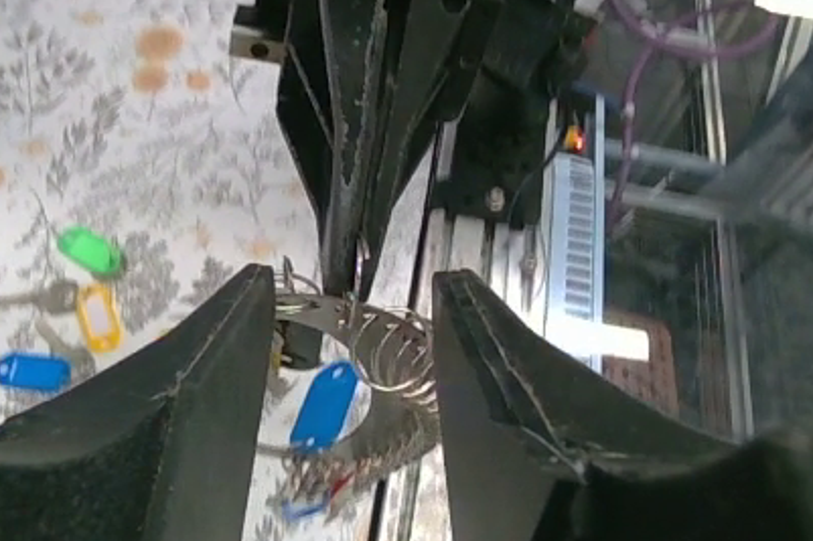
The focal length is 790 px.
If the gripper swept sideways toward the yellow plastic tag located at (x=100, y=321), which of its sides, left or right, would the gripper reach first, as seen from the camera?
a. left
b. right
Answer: b.
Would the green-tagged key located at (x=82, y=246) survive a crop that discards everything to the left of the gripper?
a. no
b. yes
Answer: a.
